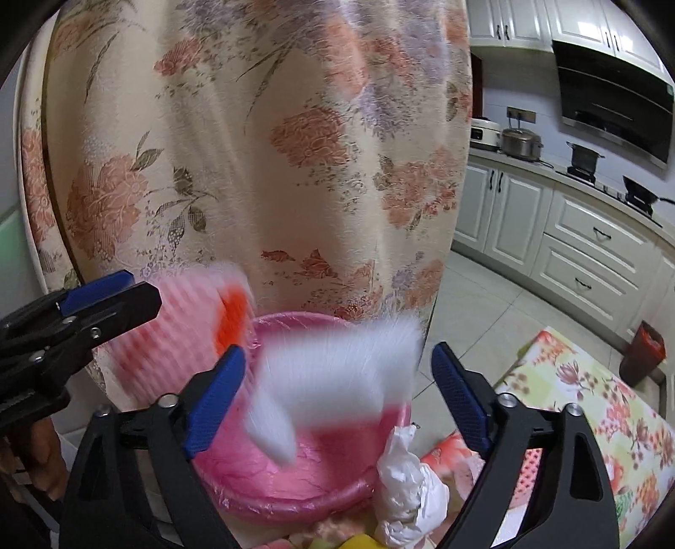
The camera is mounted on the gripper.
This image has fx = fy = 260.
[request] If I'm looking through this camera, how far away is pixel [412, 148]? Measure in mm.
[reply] About 353 millimetres from the camera.
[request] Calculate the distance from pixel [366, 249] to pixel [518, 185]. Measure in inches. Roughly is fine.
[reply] Best guess: 57 inches.
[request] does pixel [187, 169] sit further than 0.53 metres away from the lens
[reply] no
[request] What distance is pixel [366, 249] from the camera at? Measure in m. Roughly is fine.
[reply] I'd say 0.35 metres.
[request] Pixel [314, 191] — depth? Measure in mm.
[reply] Pixel [314, 191] sits about 276 millimetres away.
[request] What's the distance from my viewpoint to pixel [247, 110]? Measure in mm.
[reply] Somewhere near 220 millimetres.
